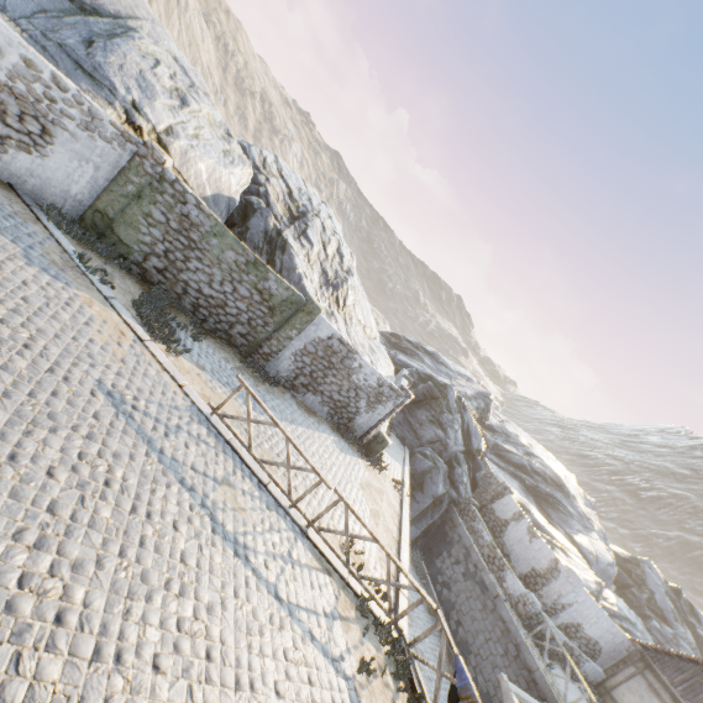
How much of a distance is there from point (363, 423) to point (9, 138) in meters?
14.1

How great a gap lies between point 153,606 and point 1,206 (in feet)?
30.8

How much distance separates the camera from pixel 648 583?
107ft

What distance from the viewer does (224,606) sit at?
5938 mm

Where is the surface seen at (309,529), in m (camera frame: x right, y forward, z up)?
(-1.00, 9.25, -4.23)

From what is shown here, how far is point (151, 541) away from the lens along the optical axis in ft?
18.8

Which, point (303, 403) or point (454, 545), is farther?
point (454, 545)

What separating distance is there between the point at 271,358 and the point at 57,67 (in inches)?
380

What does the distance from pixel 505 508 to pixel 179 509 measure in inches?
811

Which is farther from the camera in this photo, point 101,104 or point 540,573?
point 540,573

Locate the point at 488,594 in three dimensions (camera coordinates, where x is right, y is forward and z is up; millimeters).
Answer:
(6466, 18548, -11529)

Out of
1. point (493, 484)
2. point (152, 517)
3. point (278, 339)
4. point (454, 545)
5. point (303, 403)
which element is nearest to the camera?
point (152, 517)

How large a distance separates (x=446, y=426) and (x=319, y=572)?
17.9 m

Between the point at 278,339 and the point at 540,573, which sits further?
the point at 540,573

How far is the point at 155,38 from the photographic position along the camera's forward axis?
14670 millimetres

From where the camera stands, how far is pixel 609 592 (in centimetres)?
2929

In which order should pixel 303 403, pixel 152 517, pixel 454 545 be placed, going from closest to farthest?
1. pixel 152 517
2. pixel 303 403
3. pixel 454 545

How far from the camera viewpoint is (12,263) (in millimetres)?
7810

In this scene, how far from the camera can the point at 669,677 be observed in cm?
1681

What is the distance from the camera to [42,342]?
22.6ft

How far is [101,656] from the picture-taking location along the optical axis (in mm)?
4223

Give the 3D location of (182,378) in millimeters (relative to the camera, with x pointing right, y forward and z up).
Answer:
(-4169, 9618, -681)

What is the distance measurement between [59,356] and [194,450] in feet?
9.83
